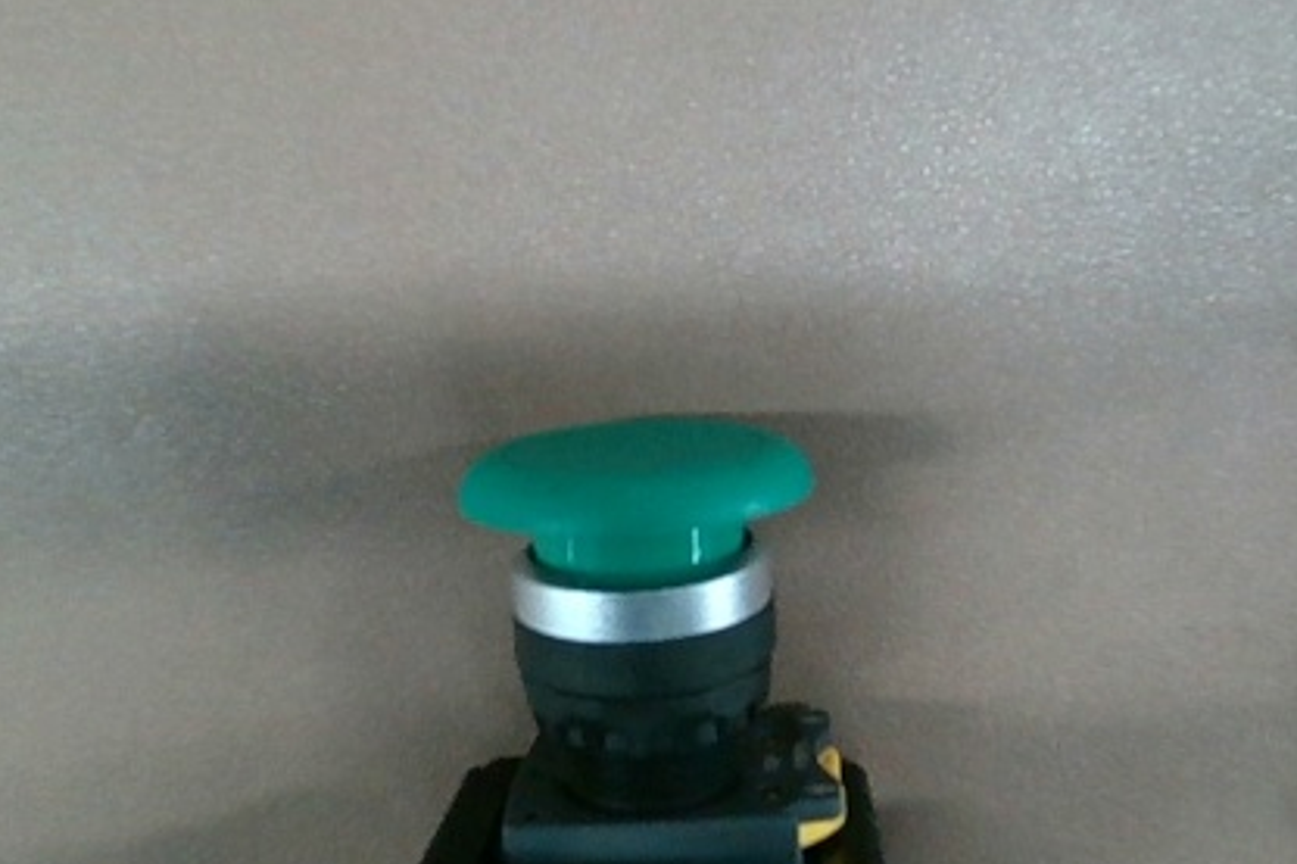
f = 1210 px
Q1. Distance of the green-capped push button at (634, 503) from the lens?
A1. It's 125 mm away.

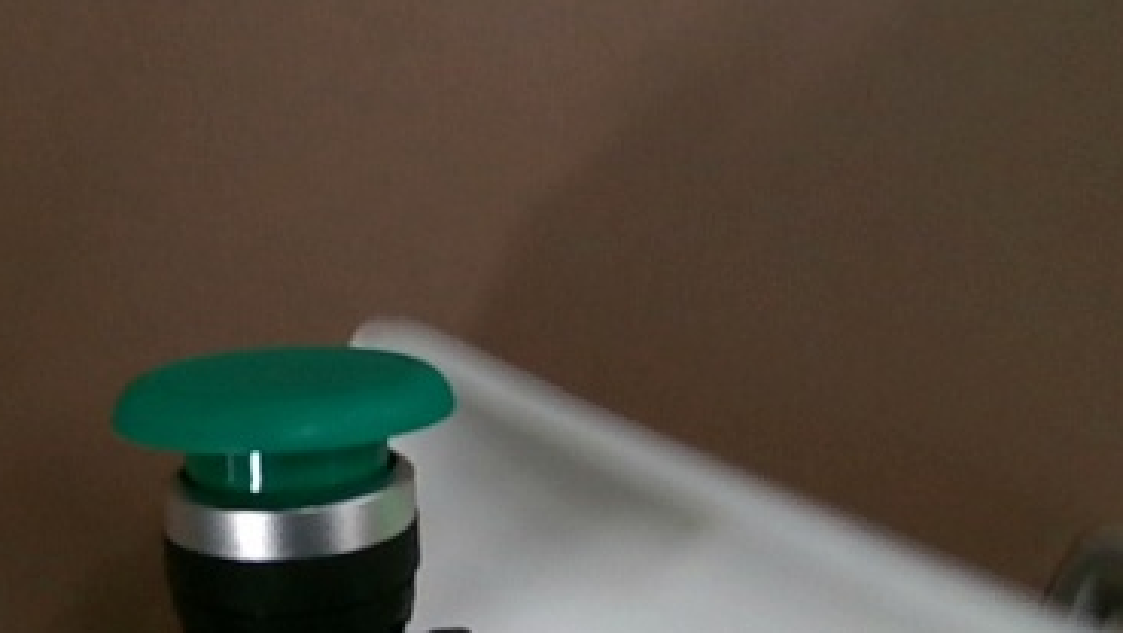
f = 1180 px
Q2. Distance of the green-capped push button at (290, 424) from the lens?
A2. It's 126 mm away.

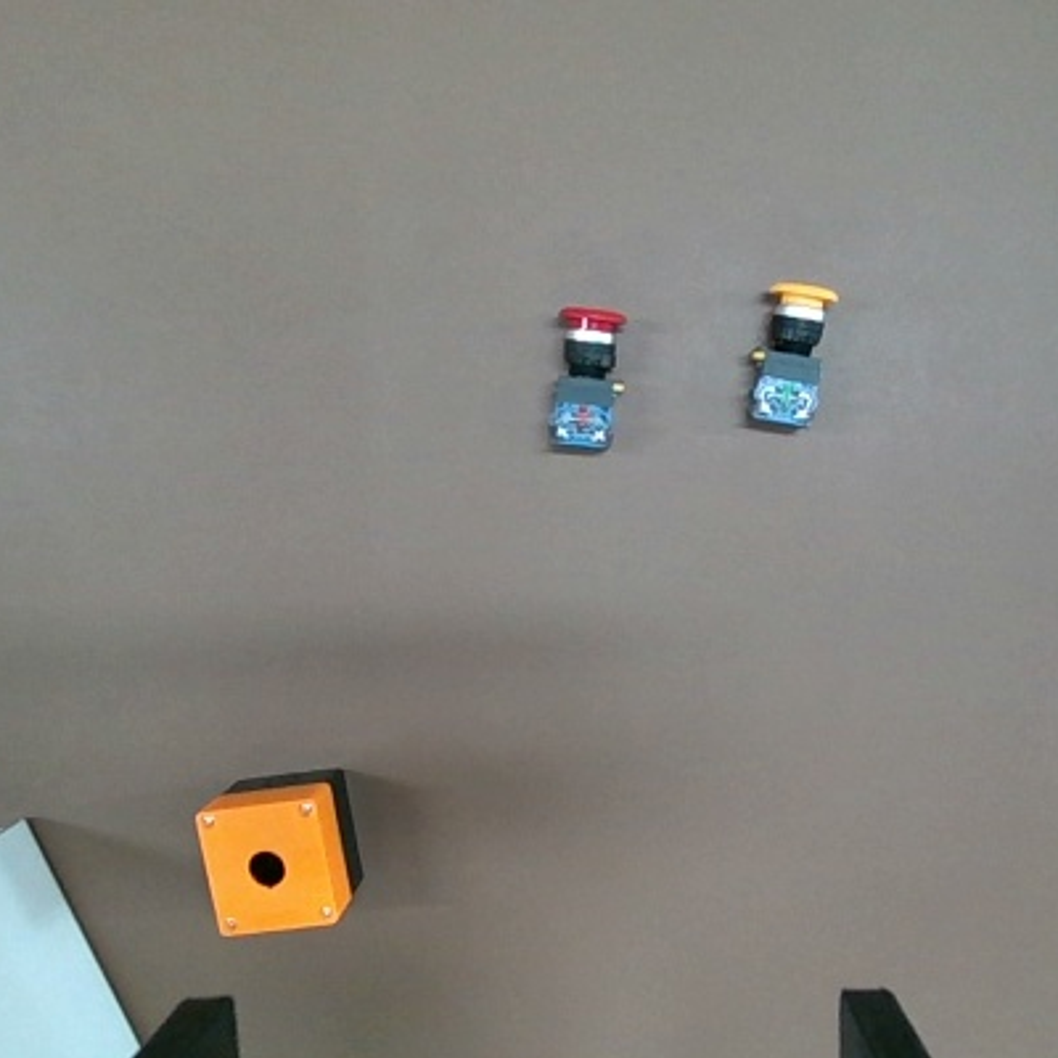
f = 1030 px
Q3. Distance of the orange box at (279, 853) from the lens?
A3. It's 593 mm away.

